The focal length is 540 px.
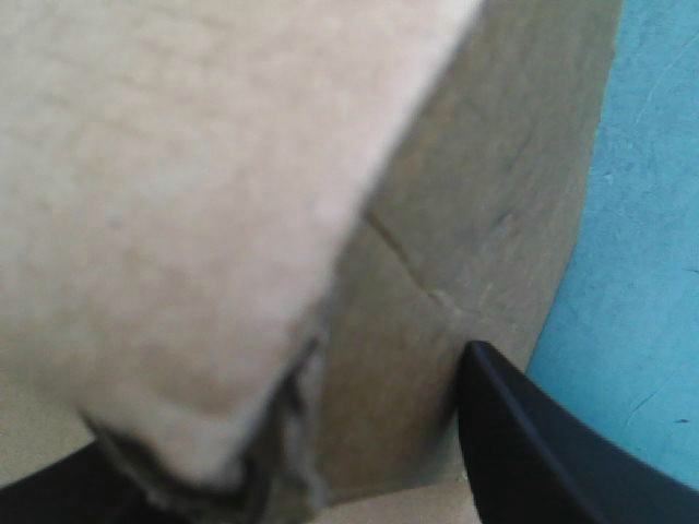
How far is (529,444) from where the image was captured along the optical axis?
8.1cm

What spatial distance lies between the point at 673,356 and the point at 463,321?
14.2cm

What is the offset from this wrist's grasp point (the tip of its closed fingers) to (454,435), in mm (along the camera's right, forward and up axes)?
(25, 11, -17)

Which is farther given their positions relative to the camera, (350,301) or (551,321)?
(551,321)

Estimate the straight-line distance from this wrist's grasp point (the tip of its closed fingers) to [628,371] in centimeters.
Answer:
13.5

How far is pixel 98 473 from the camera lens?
0.226 ft

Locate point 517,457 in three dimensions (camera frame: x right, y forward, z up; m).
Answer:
(0.027, 0.086, -0.035)

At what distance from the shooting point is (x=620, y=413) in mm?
204

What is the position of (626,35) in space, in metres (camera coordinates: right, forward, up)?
(0.121, 0.237, 0.088)

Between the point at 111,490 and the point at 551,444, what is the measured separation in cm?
6.0

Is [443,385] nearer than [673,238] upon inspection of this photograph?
Yes

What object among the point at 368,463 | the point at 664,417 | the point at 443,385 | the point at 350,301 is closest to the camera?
the point at 350,301

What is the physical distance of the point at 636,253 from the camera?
0.215 metres

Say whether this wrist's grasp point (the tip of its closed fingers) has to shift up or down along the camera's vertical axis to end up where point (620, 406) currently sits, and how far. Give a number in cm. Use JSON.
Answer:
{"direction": "down", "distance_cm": 3.2}

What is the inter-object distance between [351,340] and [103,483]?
0.035 metres

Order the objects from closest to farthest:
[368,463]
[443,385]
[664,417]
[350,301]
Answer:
[350,301], [368,463], [443,385], [664,417]

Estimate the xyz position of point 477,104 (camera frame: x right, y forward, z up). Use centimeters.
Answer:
(1.7, 7.3, 1.8)

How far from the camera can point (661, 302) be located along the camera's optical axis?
0.208m

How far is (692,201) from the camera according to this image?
0.696 feet

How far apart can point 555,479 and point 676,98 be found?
20.6 centimetres

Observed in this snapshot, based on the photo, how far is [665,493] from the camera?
0.219ft

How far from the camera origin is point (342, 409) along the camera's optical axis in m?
0.073

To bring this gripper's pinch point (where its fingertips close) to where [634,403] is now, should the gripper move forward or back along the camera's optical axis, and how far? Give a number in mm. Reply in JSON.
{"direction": "forward", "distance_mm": 81}

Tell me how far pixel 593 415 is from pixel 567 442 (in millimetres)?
145

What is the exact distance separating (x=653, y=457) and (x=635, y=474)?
6.01 inches

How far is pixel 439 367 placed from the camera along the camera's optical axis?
0.333ft

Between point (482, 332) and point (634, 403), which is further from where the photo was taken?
point (634, 403)
